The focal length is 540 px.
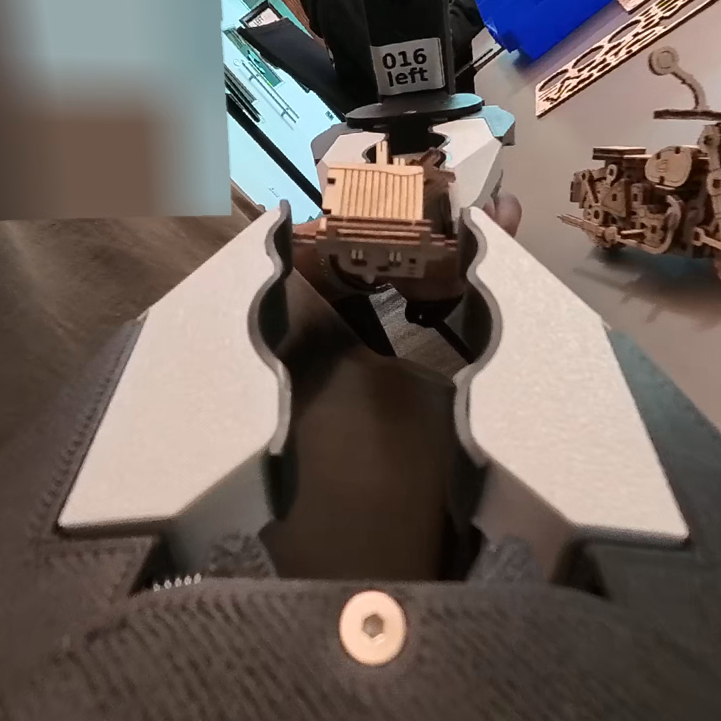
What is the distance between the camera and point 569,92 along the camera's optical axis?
1.419 ft

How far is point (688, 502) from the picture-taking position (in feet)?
0.224

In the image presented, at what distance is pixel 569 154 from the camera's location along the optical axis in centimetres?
36.0

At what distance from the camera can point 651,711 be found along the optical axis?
5.1cm

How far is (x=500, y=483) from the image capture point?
73 millimetres

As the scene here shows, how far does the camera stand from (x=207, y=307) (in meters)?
0.096

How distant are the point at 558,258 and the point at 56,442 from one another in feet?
0.875

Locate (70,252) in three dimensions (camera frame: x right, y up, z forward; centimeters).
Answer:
(-13.4, 5.2, 24.8)

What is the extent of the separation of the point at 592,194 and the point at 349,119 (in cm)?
12.8

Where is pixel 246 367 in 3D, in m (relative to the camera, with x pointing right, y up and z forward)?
(-0.018, 0.000, 0.085)

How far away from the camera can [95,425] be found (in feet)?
0.256

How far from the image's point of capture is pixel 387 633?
58 mm

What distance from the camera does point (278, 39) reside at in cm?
118.7

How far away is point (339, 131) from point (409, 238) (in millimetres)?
156

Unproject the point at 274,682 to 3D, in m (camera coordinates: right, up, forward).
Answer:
(-0.007, -0.027, 0.053)
